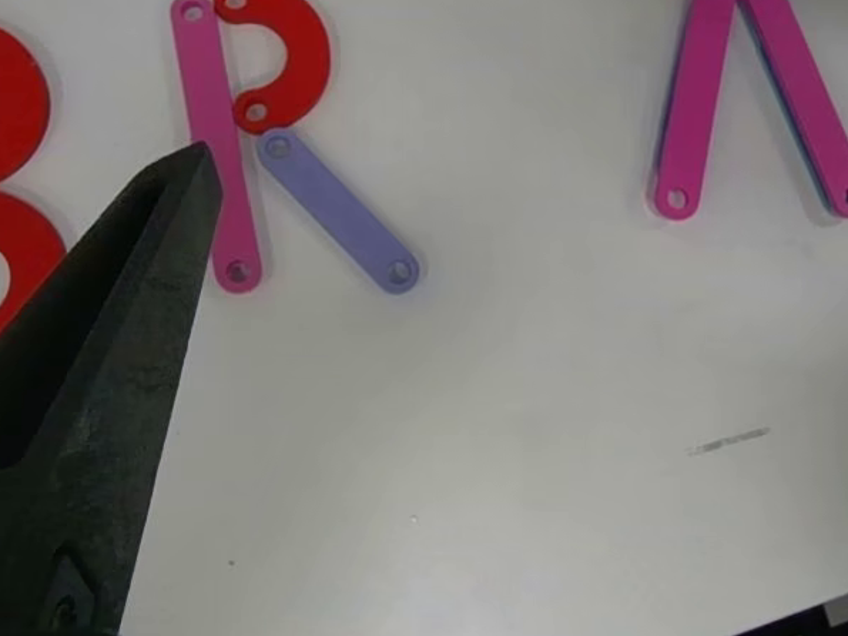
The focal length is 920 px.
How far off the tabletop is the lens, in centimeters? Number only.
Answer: 38.1
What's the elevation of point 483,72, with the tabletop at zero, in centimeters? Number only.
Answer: 0.0
